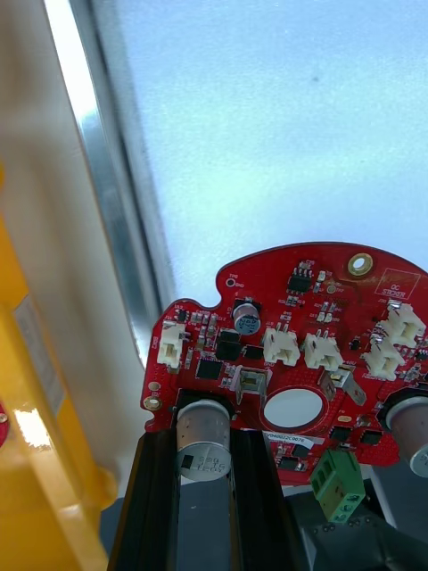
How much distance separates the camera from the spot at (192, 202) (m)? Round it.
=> It's roughly 0.20 metres from the lens.
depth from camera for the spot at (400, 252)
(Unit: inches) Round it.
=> It's roughly 9 inches from the lens.
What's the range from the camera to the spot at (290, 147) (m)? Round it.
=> It's 0.20 metres away.
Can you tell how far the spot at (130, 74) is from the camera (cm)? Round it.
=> The camera is 18 centimetres from the spot at (130, 74).
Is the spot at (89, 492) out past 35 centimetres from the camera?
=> No
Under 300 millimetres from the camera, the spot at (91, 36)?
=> Yes
